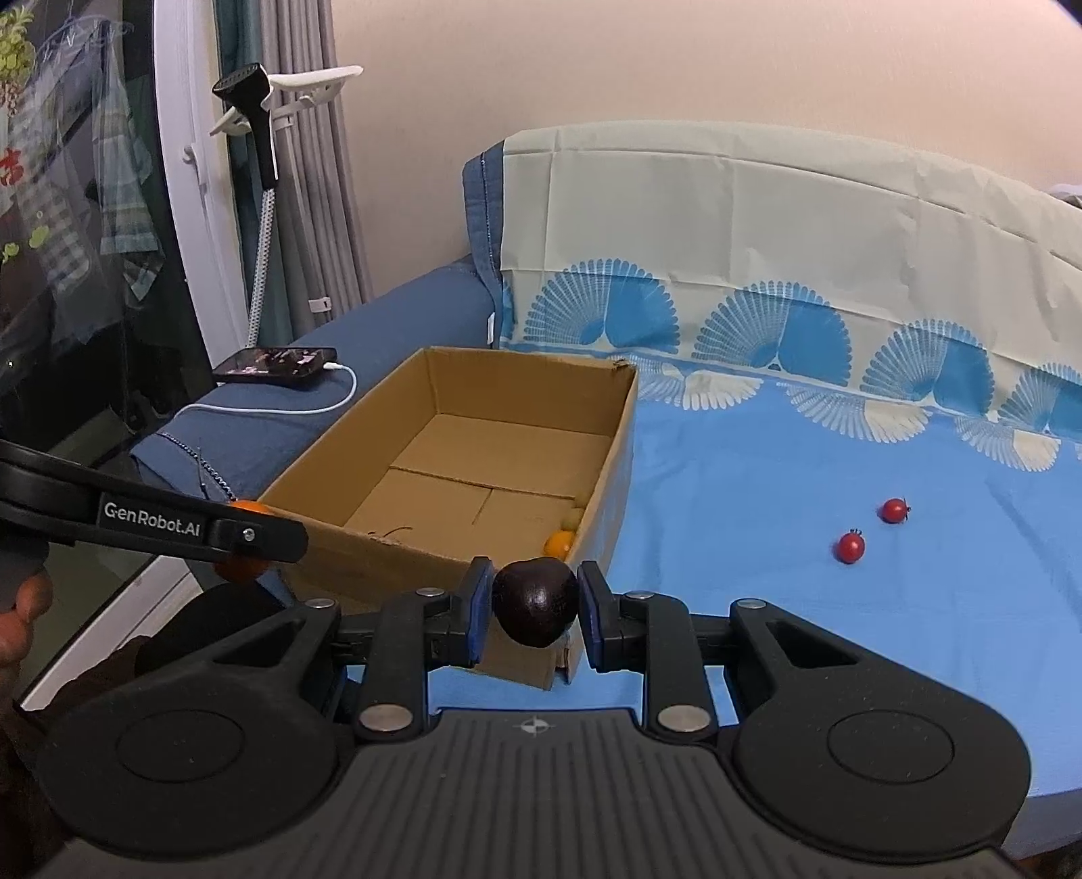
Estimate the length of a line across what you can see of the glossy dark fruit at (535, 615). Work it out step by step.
Real size ≈ 2.4 cm
Endpoints: (535, 558), (535, 648)
Size in the image = 648 - 558 = 90 px
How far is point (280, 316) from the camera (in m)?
0.97
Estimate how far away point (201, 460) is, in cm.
41.4
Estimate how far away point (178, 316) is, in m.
1.24
